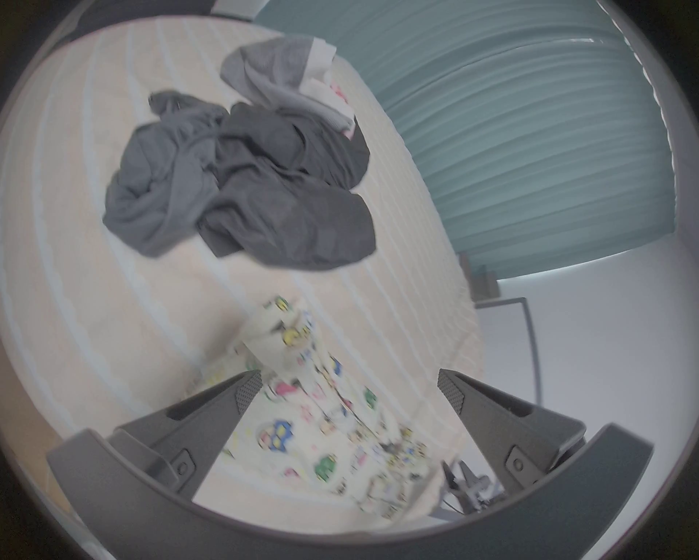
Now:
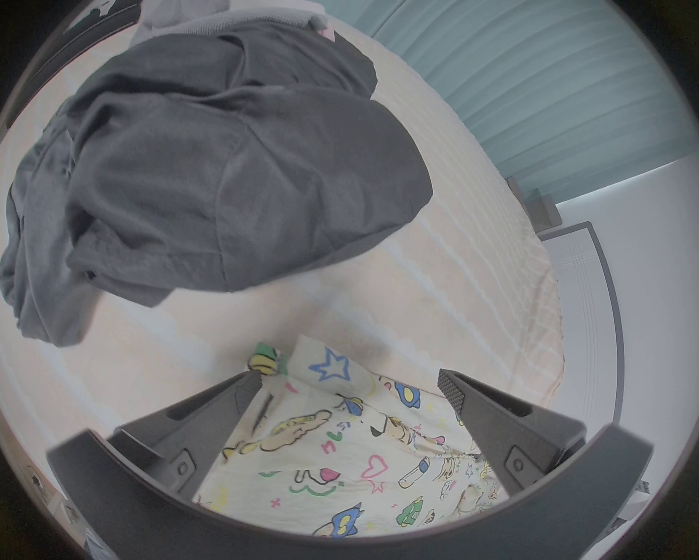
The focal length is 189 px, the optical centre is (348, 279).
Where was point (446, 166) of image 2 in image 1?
[398, 234]
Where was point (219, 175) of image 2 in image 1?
[285, 217]
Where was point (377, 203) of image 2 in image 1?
[341, 247]
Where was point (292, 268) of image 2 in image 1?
[295, 265]
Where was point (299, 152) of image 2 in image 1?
[312, 213]
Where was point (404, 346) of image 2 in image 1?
[337, 330]
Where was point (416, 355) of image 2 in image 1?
[343, 339]
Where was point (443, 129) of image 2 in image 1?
[409, 205]
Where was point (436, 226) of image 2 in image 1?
[375, 270]
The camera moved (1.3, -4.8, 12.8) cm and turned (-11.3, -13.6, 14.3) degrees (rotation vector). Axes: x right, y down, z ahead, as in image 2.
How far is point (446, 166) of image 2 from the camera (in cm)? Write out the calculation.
Match in image 1: (398, 234)
Lens distortion: too large to triangulate
Depth by eye ≈ 32.2 cm
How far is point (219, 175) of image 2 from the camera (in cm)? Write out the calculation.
Match in image 1: (285, 217)
Lens distortion: too large to triangulate
Depth by eye ≈ 6.5 cm
